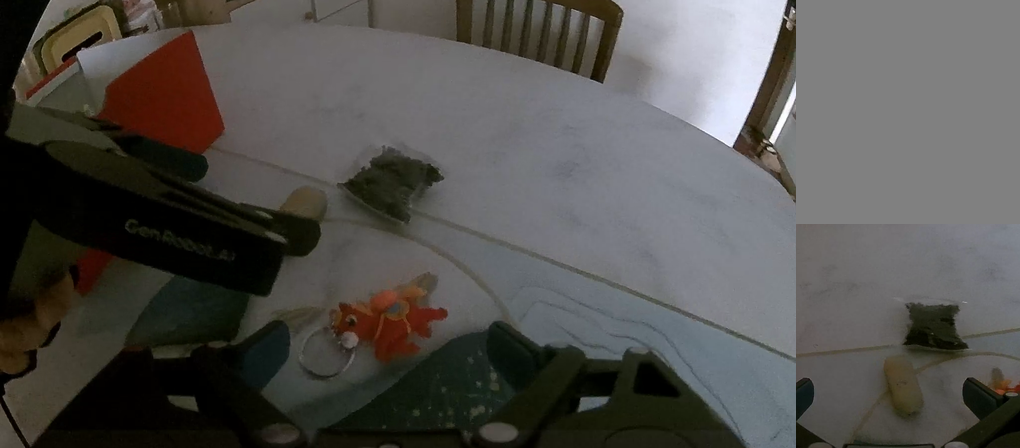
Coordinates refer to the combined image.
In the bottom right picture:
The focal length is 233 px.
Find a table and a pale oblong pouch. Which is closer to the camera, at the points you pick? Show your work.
Table: pixel (860, 258), depth: about 30.2 cm
Pale oblong pouch: pixel (904, 387), depth: about 17.3 cm
Compare the depths: 17.3 < 30.2
Closer: pale oblong pouch
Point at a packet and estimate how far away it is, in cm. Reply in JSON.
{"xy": [933, 327], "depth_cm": 21.0}
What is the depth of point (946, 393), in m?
0.18
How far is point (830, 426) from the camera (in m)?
0.16
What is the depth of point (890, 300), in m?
0.25
